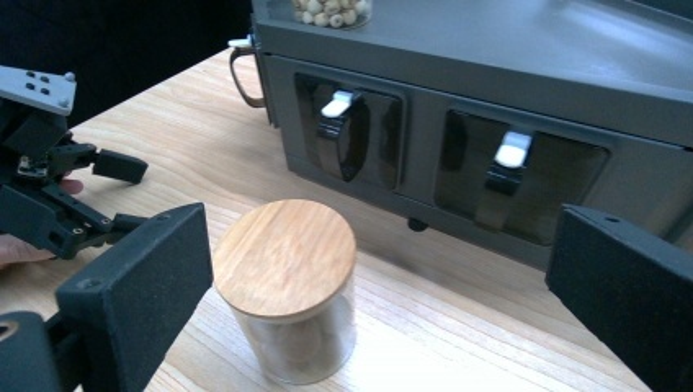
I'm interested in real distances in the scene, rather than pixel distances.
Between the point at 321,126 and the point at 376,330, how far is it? 5.0 inches
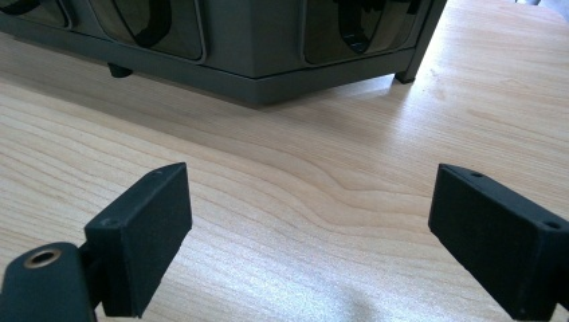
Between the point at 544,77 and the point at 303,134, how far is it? 8.7 inches
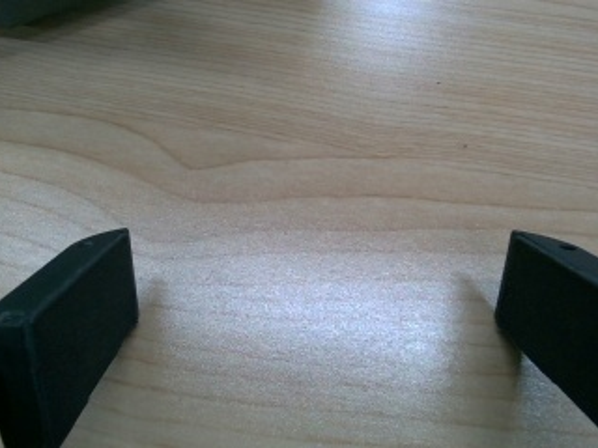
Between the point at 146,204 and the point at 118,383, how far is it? 2.1 inches
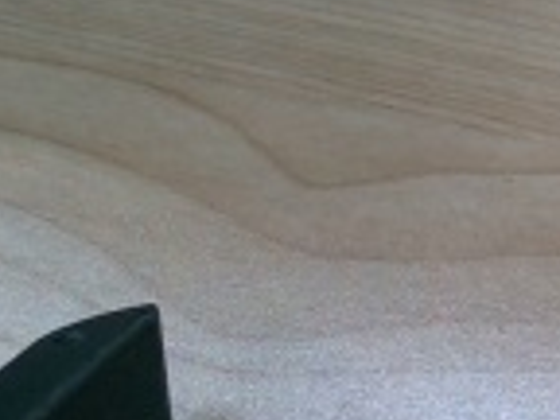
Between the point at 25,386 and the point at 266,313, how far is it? 2.0 inches
